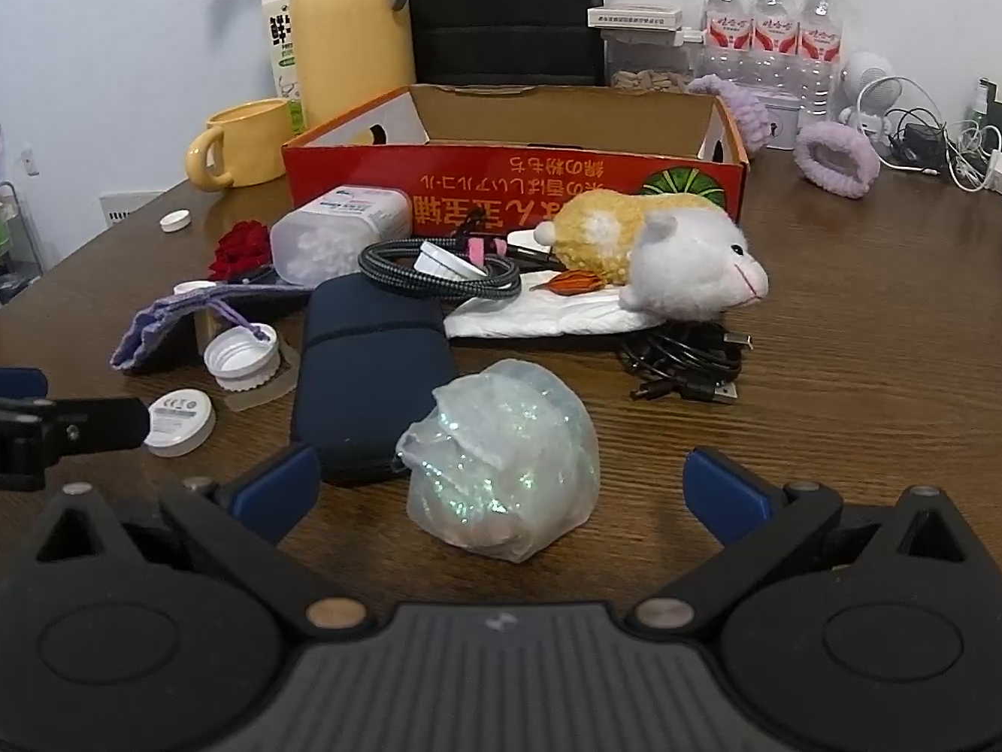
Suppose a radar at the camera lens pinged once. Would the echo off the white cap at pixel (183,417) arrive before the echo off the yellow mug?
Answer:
yes
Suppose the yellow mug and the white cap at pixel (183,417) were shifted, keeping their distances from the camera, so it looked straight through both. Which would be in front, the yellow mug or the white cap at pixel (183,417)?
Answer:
the white cap
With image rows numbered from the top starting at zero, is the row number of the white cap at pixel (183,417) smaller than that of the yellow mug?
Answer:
no
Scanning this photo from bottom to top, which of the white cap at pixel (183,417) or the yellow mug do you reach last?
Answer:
the yellow mug
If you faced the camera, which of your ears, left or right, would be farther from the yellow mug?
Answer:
left
